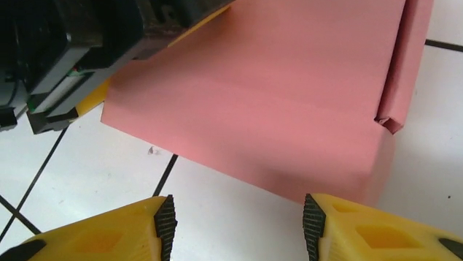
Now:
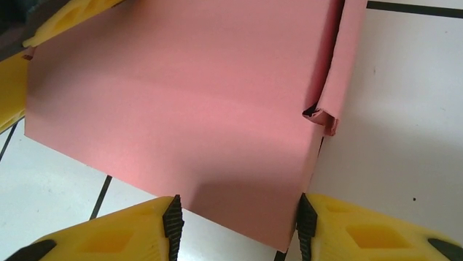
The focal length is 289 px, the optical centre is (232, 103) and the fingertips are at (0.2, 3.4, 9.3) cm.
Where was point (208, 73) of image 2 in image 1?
[287, 80]
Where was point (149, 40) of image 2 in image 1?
[233, 48]
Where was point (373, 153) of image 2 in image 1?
[412, 160]
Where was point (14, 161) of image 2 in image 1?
[83, 145]
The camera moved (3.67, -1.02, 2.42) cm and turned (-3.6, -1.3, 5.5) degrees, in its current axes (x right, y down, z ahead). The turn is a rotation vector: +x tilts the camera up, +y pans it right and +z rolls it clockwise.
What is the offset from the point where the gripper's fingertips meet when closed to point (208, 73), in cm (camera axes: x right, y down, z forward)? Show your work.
In image 1: (287, 80)
Lens distortion: small
With the camera's turn undone = (287, 80) rotated by (3.6, 1.3, -5.5) degrees = (291, 56)
Shift in x = 291 - 208 = 83 px
Pixels from centre = 291 - 232 = 59 px
Depth = (focal length · move right - pixels from centre · move ahead) / shift = (289 · 3.67 - 59 · 2.42) / 83 = (1060.63 - 142.78) / 83 = 917.85 / 83 = 11.1 cm
Right of the camera = (x - centre x) · depth / focal length = (208 - 232) · 11.1 / 289 = -0.9 cm
Down from the camera = (y - centre y) · depth / focal length = (73 - 103) · 11.1 / 289 = -1.2 cm
Offset = (right, down, depth) - fingertips = (-0.9, -1.2, 11.1) - (0.2, 3.4, 9.3) = (-1.1, -4.6, 1.8) cm
Between the fingers? no
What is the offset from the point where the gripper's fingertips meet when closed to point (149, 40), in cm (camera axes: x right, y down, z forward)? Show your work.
In image 1: (233, 48)
Lens distortion: small
With the camera's turn undone = (233, 48) rotated by (3.6, 1.3, -5.5) degrees = (233, 29)
Shift in x = 233 - 149 = 84 px
Pixels from centre = 233 - 232 = 1 px
Depth = (focal length · move right - pixels from centre · move ahead) / shift = (289 · 3.67 - 1 · 2.42) / 84 = (1060.63 - 2.42) / 84 = 1058.21 / 84 = 12.6 cm
Right of the camera = (x - centre x) · depth / focal length = (149 - 232) · 12.6 / 289 = -3.6 cm
Down from the camera = (y - centre y) · depth / focal length = (40 - 103) · 12.6 / 289 = -2.7 cm
Offset = (right, down, depth) - fingertips = (-3.6, -2.7, 12.6) - (0.2, 3.4, 9.3) = (-3.8, -6.1, 3.3) cm
Between the fingers? no
